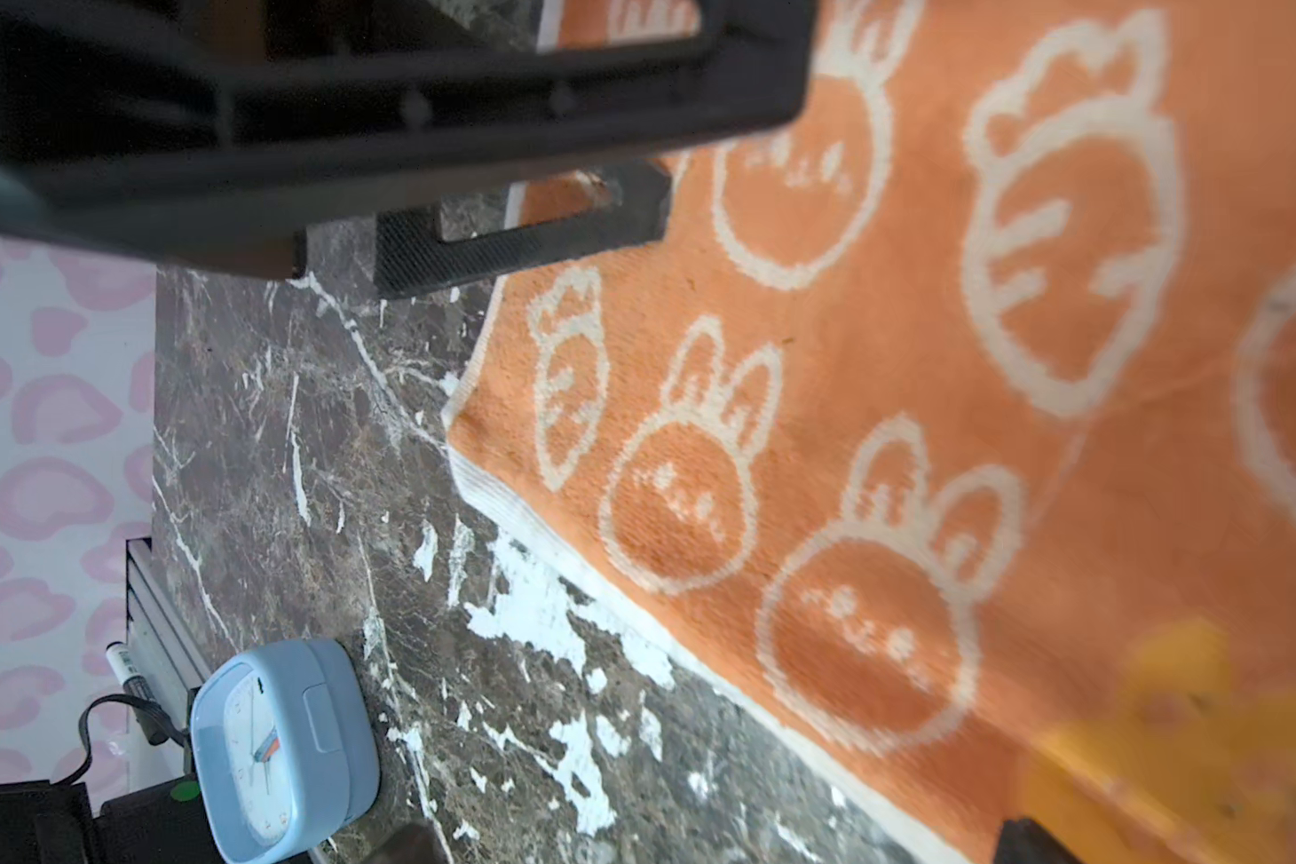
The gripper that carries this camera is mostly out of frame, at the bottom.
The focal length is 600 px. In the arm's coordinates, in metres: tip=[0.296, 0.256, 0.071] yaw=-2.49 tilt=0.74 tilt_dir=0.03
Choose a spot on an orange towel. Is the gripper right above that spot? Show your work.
Orange towel: pixel (1052, 426)
Spot straight below the gripper: (858, 726)
Error right in the picture ≈ 0.039 m
Error up in the picture ≈ 0.064 m
Picture right, in the arm's axes = (cos(yaw), sin(yaw)) = (cos(-2.49), sin(-2.49)) = (-0.795, -0.606)
Picture up, in the arm's axes = (-sin(yaw), cos(yaw)) = (0.606, -0.795)
Move = error right * picture right + error up * picture up = 0.039 * (-0.795, -0.606) + 0.064 * (0.606, -0.795) = (0.008, -0.075) m
Goal = tip + move = (0.296, 0.256) + (0.008, -0.075) = (0.304, 0.181) m
Distance to move = sqrt(0.008^2 + (-0.075)^2) = 0.075 m
Lined up (within 0.02 m)? 0.075 >= 0.02, so no
